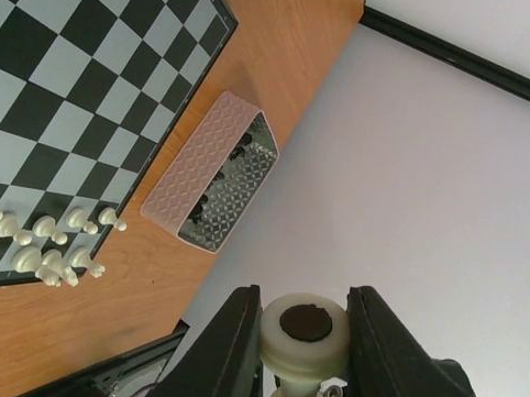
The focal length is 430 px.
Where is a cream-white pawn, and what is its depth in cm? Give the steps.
Location: (79, 260)
Edges: (74, 252), (99, 276)
Apparent size = √((99 − 74)² + (276 − 252)²) = 35 px
Actual size ≈ 3.0 cm
Distance = focal length × actual size / apparent size = 430 × 3.0 / 35 = 36.9 cm
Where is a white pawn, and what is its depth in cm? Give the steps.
Location: (45, 224)
Edges: (36, 222), (67, 238)
Apparent size = √((67 − 36)² + (238 − 222)²) = 35 px
Actual size ≈ 2.5 cm
Distance = focal length × actual size / apparent size = 430 × 2.5 / 35 = 30.7 cm
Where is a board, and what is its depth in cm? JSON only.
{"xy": [91, 23], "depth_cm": 26.7}
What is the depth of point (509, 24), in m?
0.71
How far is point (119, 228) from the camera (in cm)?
39.5
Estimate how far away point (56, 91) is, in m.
0.27
